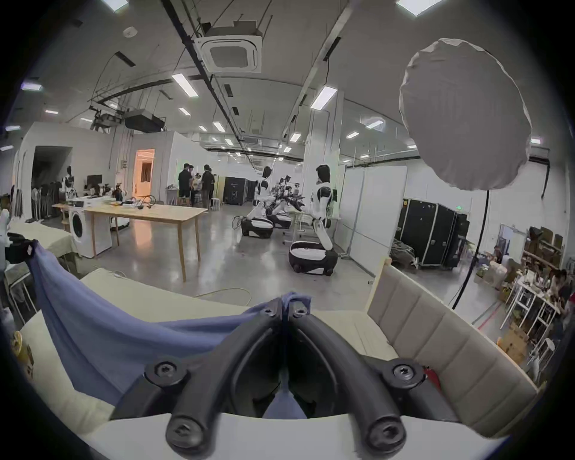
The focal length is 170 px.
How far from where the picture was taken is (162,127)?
475.9cm

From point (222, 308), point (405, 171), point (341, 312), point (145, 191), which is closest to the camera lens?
point (222, 308)

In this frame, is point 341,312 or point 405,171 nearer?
point 341,312

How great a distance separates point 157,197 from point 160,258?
16.439ft

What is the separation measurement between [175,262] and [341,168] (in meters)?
3.843

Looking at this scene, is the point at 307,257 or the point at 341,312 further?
the point at 307,257

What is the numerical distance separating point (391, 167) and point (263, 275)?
2.467 metres

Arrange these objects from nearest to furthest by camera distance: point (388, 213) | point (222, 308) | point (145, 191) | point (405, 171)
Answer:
point (222, 308) < point (405, 171) < point (388, 213) < point (145, 191)

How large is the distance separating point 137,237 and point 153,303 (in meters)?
2.854

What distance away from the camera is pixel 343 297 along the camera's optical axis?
1871mm

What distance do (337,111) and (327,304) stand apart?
6045 millimetres

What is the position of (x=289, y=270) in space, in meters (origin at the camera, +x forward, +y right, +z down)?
(2.404, 0.021, 0.588)

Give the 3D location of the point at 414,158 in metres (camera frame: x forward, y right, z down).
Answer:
(5.766, 5.640, -3.196)

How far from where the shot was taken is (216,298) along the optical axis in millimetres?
1528

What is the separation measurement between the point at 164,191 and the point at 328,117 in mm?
6653

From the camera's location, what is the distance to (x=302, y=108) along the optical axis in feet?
18.417

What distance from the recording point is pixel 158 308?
666mm

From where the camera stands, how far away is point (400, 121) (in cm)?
509.9

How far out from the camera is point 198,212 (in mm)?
1853

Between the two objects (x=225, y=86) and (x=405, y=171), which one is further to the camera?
(x=225, y=86)

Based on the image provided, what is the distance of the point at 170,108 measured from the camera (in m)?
5.118

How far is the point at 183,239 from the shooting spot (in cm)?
295.2

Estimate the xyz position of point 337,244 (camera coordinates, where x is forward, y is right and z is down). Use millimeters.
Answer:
(3642, 1103, 319)
